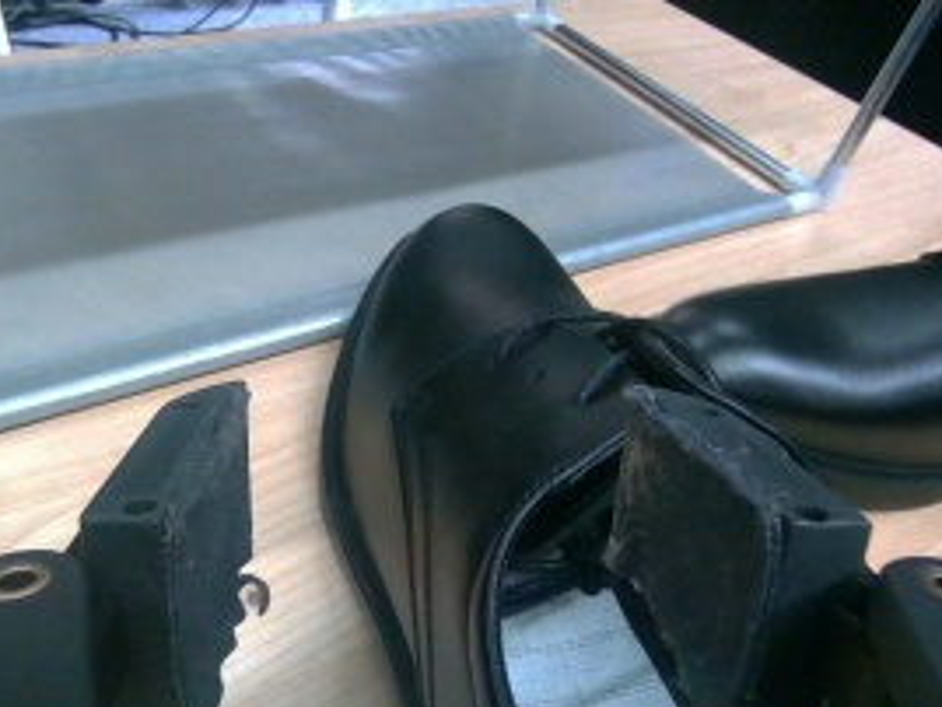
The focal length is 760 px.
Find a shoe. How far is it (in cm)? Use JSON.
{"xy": [922, 365], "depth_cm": 24.0}
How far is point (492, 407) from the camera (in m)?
0.177
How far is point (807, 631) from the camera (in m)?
0.074
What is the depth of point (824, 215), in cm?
42.1
